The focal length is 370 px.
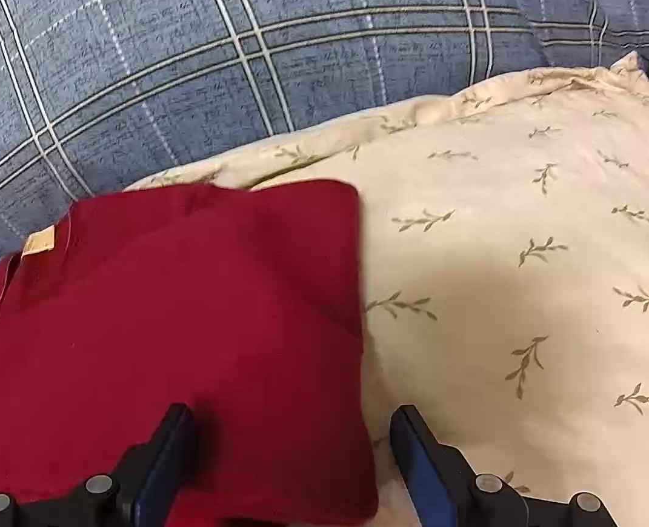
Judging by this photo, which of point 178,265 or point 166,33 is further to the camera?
point 166,33

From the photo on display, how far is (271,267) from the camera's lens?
146 mm

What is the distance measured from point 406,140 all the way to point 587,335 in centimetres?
14.6

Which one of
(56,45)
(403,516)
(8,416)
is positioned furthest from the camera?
(56,45)

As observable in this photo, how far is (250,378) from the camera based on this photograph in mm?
115

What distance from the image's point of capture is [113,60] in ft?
0.62

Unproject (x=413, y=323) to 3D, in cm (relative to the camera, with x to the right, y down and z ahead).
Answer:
(3.3, 2.2, 13.6)

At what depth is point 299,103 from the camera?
9.35 inches

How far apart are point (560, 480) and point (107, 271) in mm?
215

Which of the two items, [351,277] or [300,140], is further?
[300,140]

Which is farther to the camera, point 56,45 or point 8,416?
point 56,45

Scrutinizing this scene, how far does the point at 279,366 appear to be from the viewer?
117 mm

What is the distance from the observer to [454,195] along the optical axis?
0.17m

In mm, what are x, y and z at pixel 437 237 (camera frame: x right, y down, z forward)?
(49, -12, 157)

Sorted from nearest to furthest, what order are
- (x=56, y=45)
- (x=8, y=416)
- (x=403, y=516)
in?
(x=403, y=516) < (x=8, y=416) < (x=56, y=45)

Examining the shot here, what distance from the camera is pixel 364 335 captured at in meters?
0.14

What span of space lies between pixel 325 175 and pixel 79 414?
0.17 m

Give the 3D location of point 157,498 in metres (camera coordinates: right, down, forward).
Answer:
(-0.039, 0.056, 0.070)

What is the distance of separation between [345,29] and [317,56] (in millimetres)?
26

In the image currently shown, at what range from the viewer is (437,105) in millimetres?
233

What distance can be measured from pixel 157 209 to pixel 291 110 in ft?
0.36

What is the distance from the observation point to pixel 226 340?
0.409 feet

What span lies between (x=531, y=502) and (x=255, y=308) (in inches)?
4.25
